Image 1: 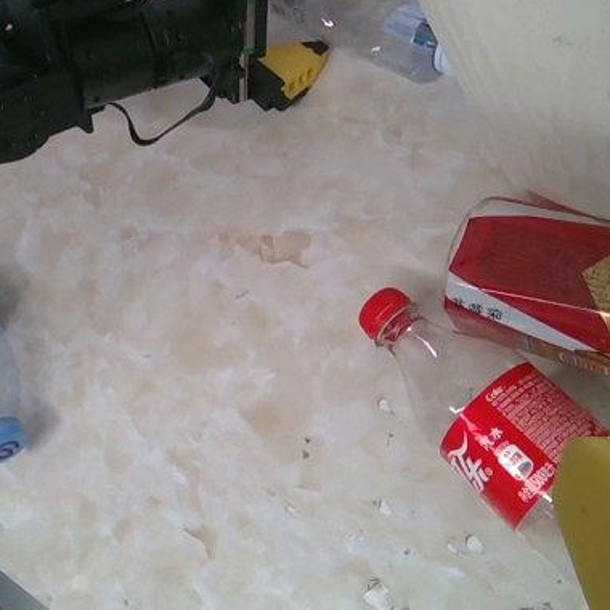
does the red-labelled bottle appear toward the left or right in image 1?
Right

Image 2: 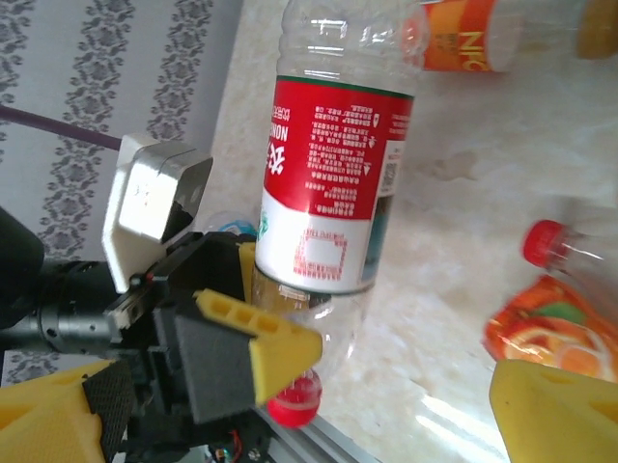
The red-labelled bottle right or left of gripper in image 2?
Right

